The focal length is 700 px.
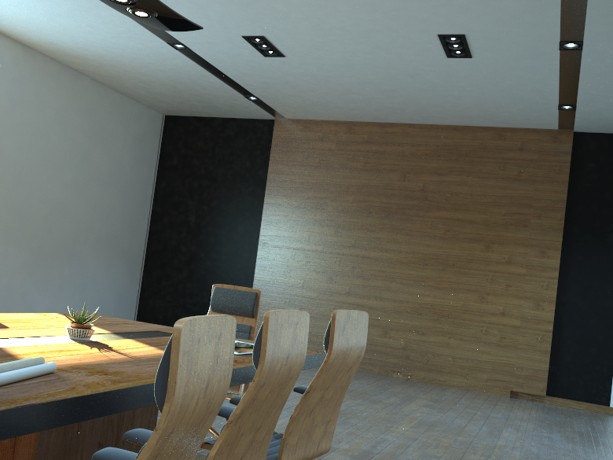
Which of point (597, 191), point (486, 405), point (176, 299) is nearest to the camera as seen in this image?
point (486, 405)

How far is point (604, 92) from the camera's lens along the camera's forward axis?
7835mm

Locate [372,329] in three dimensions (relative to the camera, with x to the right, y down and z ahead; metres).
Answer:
(0.96, 1.45, 10.21)

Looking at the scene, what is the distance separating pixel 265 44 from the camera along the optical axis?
24.9 feet

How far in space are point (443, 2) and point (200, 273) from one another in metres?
6.66

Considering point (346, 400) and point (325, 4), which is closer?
point (325, 4)

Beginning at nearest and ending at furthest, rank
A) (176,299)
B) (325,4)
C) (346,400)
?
(325,4)
(346,400)
(176,299)

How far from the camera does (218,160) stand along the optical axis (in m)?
11.5

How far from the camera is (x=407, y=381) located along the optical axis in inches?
384

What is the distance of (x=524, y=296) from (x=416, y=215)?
1876mm

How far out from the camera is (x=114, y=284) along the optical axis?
11032 mm

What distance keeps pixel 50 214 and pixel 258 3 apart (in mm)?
4701

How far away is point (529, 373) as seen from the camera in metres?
9.43

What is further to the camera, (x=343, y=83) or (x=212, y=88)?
(x=212, y=88)

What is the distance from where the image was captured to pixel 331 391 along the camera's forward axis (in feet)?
10.6

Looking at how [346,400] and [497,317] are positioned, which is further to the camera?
[497,317]

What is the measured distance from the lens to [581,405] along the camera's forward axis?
30.3 ft

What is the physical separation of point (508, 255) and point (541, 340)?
122cm

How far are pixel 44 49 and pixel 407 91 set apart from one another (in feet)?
15.3

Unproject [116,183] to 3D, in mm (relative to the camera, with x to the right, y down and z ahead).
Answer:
(-2976, -727, 10842)

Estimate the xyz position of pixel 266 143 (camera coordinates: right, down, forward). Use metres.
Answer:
(-0.65, -1.39, 11.21)

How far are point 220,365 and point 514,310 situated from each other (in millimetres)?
8477

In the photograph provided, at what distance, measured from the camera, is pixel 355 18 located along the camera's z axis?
21.5 ft
